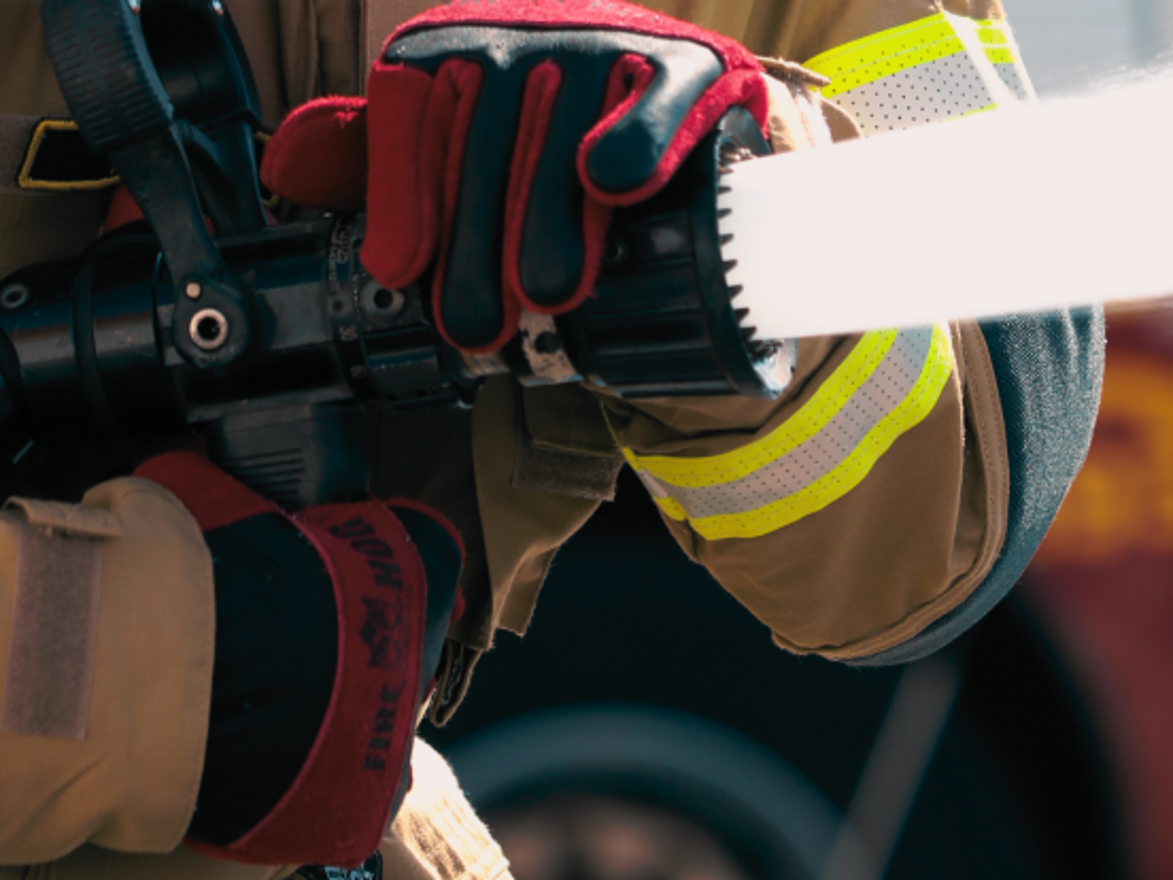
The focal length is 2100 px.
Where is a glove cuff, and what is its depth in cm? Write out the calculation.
Pixel: (358, 698)
Endpoints: (319, 859), (387, 511)
Size in the image = √((387 - 319)² + (859 - 511)²) = 355 px
Physical size ≈ 13.5 cm
Distance from the camera = focal length · physical size / size in the image = 2100 · 13.5 / 355 = 79.9 cm
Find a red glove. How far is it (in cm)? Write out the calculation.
Pixel: (513, 145)
Endpoints: (292, 200), (751, 56)
Size in the image = √((751 - 292)² + (200 - 56)²) = 481 px
Physical size ≈ 17.3 cm
Distance from the camera = focal length · physical size / size in the image = 2100 · 17.3 / 481 = 75.5 cm
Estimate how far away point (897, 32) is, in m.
1.004
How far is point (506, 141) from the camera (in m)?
0.751
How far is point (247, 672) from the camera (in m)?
0.782
